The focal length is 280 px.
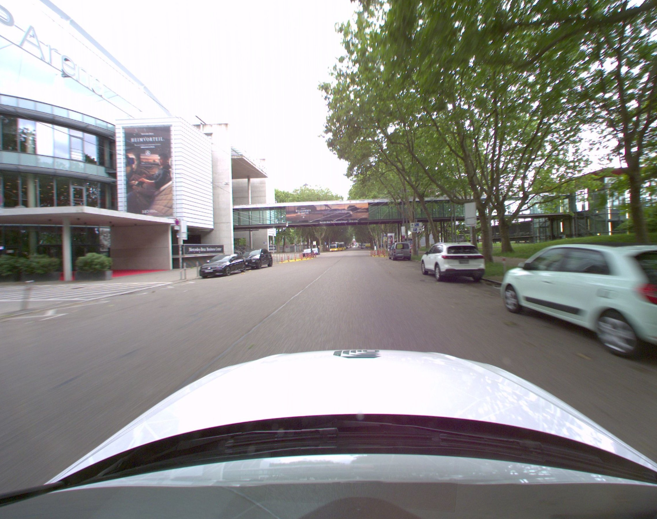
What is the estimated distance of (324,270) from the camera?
733 inches

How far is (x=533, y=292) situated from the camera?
5277 millimetres

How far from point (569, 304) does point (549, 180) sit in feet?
100

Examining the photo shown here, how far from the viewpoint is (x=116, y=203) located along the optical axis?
30.2m

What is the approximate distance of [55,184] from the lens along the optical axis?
26120 millimetres

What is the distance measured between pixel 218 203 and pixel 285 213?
9.01 meters

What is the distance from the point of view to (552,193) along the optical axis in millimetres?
26341

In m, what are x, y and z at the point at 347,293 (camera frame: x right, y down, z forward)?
(0.65, 1.07, 9.02)

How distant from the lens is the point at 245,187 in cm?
5069

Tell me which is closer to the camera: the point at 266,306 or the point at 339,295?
the point at 266,306

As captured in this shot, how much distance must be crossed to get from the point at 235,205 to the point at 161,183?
1386cm

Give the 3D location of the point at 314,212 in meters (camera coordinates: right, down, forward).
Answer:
(-1.82, -6.76, 40.75)

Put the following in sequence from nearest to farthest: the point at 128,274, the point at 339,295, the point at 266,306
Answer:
1. the point at 266,306
2. the point at 339,295
3. the point at 128,274

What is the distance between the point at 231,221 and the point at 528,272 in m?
35.3

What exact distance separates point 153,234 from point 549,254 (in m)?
30.4

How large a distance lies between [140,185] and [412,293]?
29733mm

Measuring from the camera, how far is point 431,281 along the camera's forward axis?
37.0 ft

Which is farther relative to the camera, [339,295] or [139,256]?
[139,256]

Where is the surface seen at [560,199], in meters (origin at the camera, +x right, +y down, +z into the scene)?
(24.08, -6.09, 26.86)

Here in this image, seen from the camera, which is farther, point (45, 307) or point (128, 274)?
point (128, 274)

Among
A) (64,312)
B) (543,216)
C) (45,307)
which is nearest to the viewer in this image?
(64,312)

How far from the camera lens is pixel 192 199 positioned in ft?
98.2

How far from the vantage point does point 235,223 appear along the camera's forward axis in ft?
138
